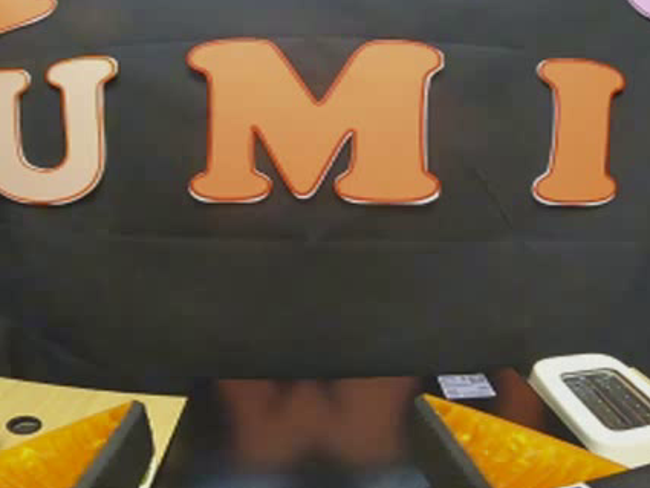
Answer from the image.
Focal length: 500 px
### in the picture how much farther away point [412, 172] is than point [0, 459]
About 70.4 cm

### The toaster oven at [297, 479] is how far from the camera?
About 34.2 cm

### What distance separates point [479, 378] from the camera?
About 51.9 cm

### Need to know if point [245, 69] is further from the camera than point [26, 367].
No

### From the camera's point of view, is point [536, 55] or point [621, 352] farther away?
Point [621, 352]

